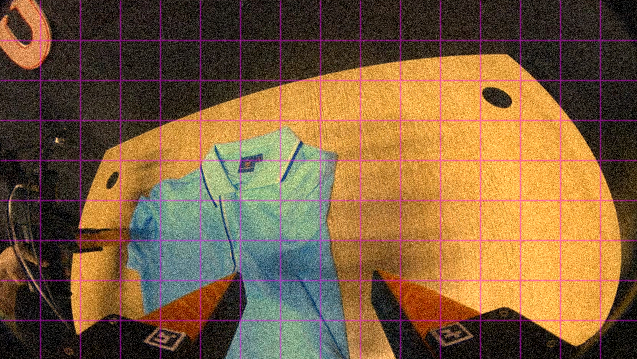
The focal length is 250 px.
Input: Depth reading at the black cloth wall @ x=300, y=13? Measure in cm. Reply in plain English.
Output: Somewhere near 27.9 cm.
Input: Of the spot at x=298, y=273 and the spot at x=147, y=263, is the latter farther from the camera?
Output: Yes
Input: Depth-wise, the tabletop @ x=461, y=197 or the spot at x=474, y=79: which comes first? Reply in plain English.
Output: The tabletop @ x=461, y=197 is in front.
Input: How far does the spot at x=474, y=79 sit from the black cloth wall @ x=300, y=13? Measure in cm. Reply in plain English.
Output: roughly 32.5 cm
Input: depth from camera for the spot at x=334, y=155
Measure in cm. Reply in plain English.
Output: That's 32.2 cm.
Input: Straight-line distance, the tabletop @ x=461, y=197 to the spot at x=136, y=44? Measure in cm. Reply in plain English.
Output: 53.6 cm or so.
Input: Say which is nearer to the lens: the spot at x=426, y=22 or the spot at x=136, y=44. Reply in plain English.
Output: The closer one is the spot at x=136, y=44.
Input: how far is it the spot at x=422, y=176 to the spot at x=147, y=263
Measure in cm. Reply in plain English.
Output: Looks like 43.8 cm.
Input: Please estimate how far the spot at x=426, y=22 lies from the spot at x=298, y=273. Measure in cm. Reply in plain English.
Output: Estimated: 46.2 cm.
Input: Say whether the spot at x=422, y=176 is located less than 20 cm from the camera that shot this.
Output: No
